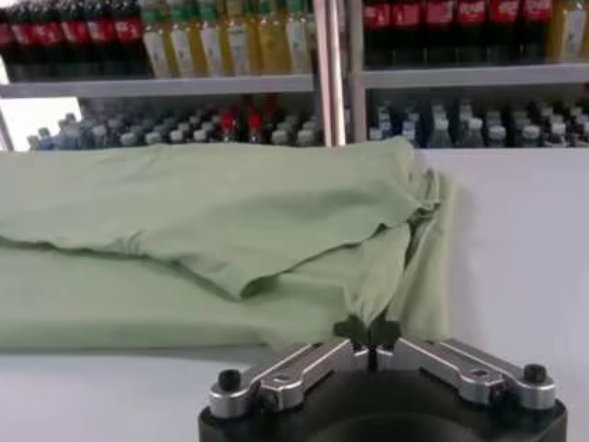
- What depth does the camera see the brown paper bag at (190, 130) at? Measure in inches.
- I don't see a brown paper bag.
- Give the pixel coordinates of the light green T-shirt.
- (168, 230)
